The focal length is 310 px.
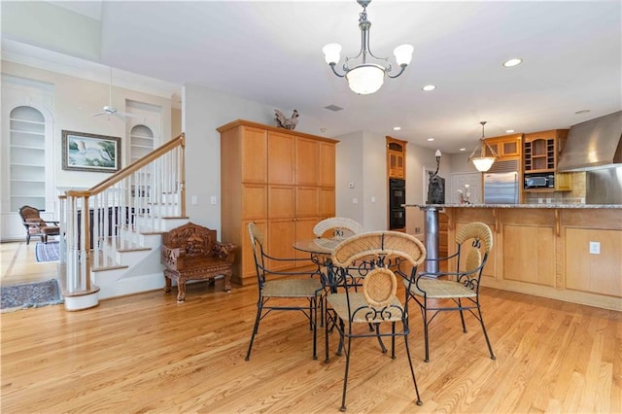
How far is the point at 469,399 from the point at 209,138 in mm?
3952

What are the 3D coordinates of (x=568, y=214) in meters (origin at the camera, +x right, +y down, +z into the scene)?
(2.77, 0.08, 3.29)

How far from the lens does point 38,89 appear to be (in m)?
6.99

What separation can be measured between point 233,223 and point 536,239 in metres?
3.68

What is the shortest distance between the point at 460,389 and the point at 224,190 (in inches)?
137

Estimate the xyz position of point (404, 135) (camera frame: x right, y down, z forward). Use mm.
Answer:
(2121, -1616, 6902)

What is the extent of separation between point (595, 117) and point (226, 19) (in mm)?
6638

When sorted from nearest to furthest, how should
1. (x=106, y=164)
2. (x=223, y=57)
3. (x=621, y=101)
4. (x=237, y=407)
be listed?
(x=237, y=407)
(x=223, y=57)
(x=621, y=101)
(x=106, y=164)

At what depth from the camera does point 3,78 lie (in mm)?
6605

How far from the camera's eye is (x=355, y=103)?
4.71 meters

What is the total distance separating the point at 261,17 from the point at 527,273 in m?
3.94

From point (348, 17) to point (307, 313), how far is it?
8.75ft

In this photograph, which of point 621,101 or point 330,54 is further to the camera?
point 621,101

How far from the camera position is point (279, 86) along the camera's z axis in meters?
4.06

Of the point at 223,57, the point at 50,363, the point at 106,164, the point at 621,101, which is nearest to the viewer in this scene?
the point at 50,363

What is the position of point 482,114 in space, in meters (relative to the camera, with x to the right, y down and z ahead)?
(2.96, -1.60, 5.27)

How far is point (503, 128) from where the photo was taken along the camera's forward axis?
21.0 ft

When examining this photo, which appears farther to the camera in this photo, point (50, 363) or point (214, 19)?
point (214, 19)

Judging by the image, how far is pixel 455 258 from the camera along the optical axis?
4.39m

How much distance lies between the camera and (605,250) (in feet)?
10.1

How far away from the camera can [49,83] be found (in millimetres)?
6941

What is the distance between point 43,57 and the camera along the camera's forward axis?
6.52 metres
